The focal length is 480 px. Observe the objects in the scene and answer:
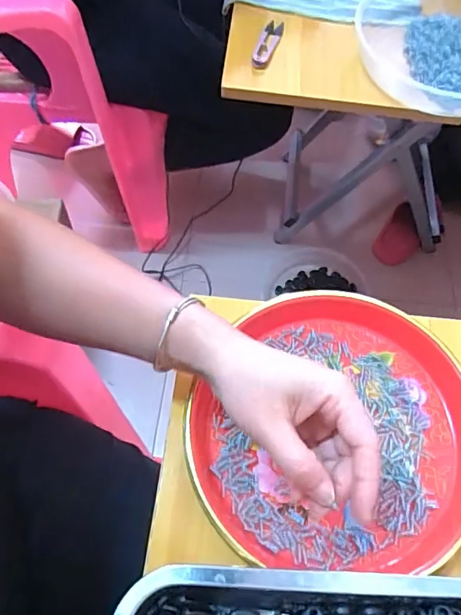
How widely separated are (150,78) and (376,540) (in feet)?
2.64

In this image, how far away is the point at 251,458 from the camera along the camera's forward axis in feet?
1.16

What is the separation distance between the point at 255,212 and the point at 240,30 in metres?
0.46

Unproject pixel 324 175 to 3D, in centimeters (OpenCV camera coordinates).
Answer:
(23.8, -33.1, 119.4)

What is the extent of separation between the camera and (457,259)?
125.2 cm

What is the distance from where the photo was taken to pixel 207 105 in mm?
866

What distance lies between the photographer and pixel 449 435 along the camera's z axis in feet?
1.20

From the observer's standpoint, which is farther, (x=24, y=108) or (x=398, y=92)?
(x=24, y=108)

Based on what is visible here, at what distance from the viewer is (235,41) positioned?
2.478ft

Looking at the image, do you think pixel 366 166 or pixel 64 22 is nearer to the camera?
pixel 64 22

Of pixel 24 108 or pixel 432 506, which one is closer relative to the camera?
pixel 432 506

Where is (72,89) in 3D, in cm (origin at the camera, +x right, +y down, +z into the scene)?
(-25.7, -35.7, 81.5)

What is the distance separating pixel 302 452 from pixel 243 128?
2.482 feet

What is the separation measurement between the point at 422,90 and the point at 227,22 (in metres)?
0.35

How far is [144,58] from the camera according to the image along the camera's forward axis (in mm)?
834

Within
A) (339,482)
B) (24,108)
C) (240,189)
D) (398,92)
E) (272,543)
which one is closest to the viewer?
(339,482)

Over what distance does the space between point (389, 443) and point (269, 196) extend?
2.892 feet

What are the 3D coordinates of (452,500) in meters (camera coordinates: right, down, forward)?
(0.169, 0.146, 0.345)

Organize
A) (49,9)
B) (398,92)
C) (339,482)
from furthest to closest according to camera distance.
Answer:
(49,9)
(398,92)
(339,482)

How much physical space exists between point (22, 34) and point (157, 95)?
22.3cm

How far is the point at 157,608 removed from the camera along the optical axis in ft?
0.95

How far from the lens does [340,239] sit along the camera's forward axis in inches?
57.62

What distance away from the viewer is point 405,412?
14.77 inches
